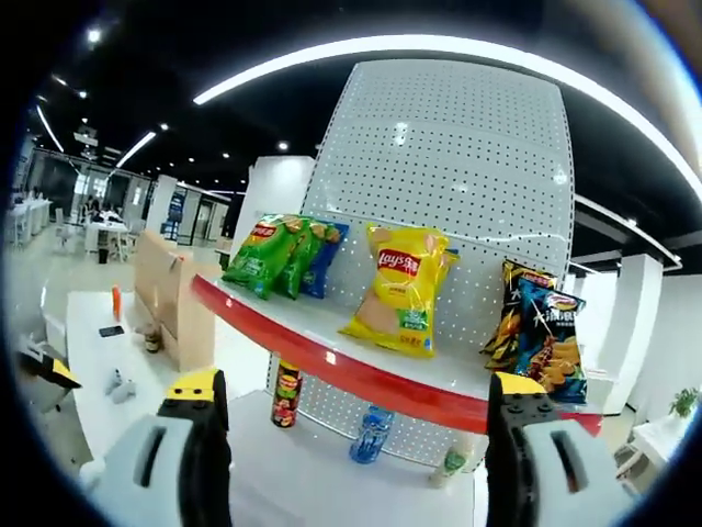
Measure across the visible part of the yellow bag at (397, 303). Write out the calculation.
Real size ≈ 17.3 cm
Endpoints: (386, 346), (419, 228)
Apparent size = √((419 − 386)² + (346 − 228)²) = 123 px
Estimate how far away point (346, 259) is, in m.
0.563
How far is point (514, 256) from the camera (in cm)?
42.4
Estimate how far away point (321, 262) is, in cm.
53.6
